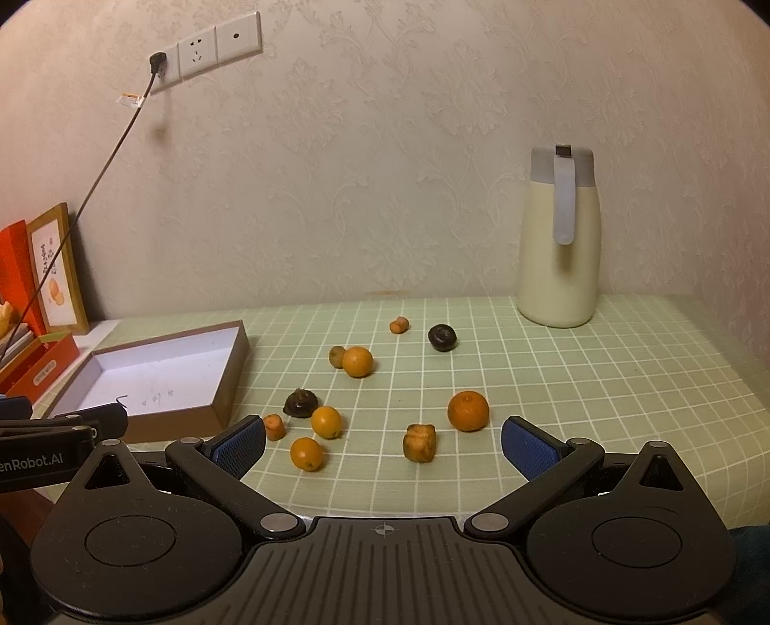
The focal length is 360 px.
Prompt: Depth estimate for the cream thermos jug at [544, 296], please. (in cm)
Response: 49.8

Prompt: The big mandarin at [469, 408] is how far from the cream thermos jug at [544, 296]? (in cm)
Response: 25.2

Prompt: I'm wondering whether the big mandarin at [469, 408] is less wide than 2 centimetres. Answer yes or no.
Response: No.

